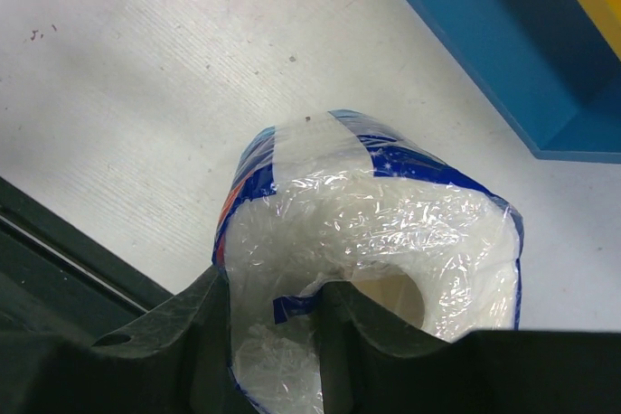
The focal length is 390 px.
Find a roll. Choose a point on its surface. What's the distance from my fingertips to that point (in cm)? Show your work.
Where the fingertips would meet: at (272, 262), depth ≈ 14.9 cm
Roll: at (352, 210), depth ≈ 10.9 cm
Forward = object depth - fingertip depth = 10.9 - 14.9 = -4.0 cm
Right of the fingertips ≈ 2.3 cm
Down from the fingertips ≈ -1.9 cm
Total distance = sqrt(forward^2 + right^2 + down^2) = sqrt((-4.0)^2 + 2.3^2 + (-1.9)^2) = 5.0 cm
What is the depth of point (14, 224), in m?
0.323
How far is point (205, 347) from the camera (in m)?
0.089
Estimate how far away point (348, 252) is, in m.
0.110
